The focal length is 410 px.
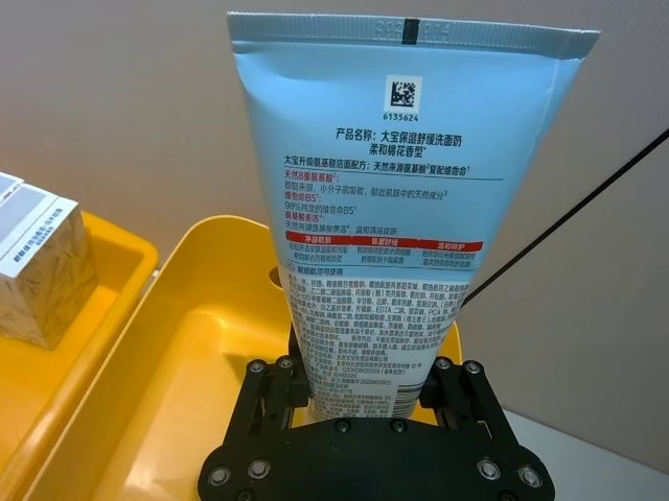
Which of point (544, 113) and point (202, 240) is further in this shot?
point (202, 240)

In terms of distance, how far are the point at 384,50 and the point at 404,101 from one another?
0.42 inches

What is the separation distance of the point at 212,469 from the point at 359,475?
39mm

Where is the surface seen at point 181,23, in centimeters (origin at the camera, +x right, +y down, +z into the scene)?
(-7.7, -11.4, 20.3)

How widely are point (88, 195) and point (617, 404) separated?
48.5 cm

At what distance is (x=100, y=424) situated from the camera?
0.223 metres

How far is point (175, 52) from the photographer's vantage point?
21.6cm

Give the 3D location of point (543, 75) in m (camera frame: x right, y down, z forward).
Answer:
(0.043, -0.037, 0.085)

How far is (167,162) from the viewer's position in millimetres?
273

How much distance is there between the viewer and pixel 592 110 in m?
0.191

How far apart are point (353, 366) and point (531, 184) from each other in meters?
0.157

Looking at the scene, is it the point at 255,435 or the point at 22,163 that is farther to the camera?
the point at 22,163

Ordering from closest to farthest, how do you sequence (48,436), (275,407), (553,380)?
(275,407) → (48,436) → (553,380)

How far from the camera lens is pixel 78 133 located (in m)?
0.271

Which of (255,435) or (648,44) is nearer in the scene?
(255,435)

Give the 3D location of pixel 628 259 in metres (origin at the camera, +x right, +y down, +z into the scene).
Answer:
(0.178, 0.005, 0.248)

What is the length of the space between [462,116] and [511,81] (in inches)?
0.47

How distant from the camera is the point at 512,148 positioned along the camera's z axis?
3.61 inches

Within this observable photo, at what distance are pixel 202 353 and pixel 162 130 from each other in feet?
0.585

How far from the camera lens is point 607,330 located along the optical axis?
0.979 ft

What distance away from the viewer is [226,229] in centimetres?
28.6

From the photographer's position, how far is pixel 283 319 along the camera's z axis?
1.178 feet

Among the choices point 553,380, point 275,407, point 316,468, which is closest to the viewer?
point 316,468
